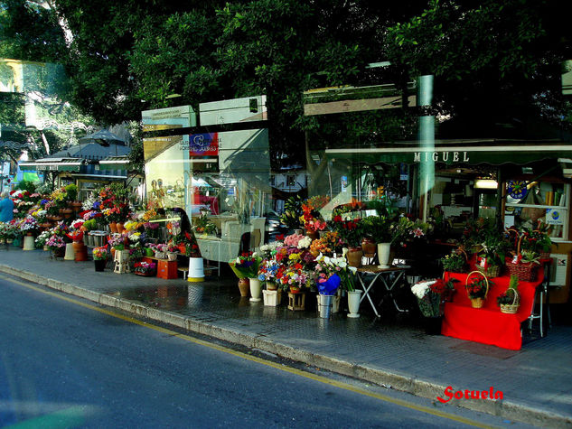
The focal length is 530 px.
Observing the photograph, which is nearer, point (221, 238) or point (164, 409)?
point (164, 409)

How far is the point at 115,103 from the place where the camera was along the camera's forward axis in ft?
40.2

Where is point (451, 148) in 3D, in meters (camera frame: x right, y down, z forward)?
(2.78, -1.11, 8.88)

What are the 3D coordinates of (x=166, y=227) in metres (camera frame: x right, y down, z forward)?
(-2.69, 0.29, 11.95)

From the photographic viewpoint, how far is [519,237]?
7.15m

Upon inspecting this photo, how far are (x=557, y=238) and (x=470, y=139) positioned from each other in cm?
219

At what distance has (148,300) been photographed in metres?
9.09

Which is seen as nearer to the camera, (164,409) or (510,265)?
(164,409)

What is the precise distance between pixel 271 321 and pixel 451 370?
2897 mm

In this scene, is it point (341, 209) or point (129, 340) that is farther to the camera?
point (341, 209)

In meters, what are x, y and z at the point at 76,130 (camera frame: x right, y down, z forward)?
(-13.34, -5.35, 33.66)

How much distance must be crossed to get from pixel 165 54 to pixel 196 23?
30.0 inches

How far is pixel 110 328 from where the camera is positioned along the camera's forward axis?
759 cm

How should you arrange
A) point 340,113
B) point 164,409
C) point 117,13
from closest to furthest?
point 164,409 → point 340,113 → point 117,13

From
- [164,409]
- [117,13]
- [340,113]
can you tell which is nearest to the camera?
[164,409]

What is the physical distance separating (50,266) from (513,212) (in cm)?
1057

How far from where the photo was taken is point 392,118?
9.01 meters

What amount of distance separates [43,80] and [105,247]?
4502 mm

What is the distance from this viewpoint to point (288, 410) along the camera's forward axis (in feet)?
15.2

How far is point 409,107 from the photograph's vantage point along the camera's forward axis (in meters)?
8.83

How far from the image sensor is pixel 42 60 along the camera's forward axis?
491 inches

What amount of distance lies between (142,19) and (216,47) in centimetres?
198

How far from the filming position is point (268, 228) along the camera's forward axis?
38.5 ft
